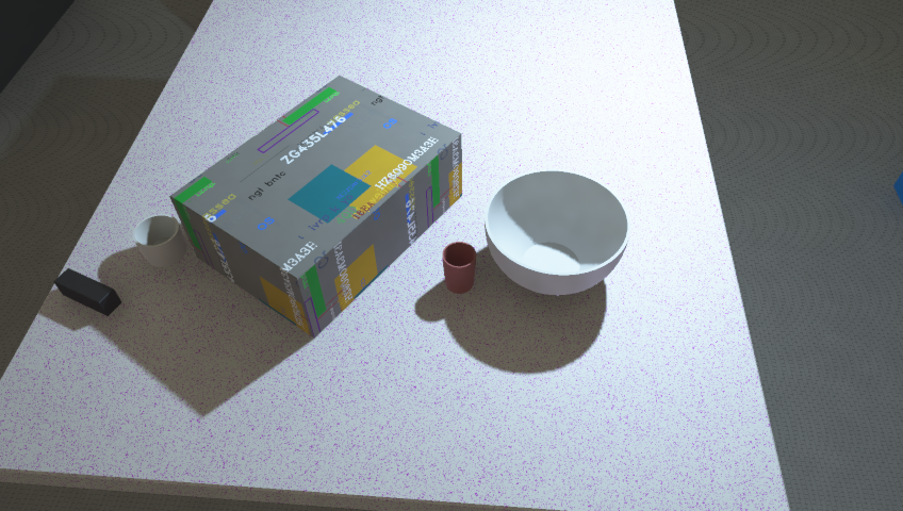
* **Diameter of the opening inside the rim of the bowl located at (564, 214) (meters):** 0.140
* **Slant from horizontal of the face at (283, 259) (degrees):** 0
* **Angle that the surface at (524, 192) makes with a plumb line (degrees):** 12
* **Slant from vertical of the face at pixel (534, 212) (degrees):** 35
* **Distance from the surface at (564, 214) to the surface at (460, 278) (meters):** 0.148
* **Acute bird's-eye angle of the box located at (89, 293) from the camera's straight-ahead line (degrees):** 63
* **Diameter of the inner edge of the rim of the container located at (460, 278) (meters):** 0.032
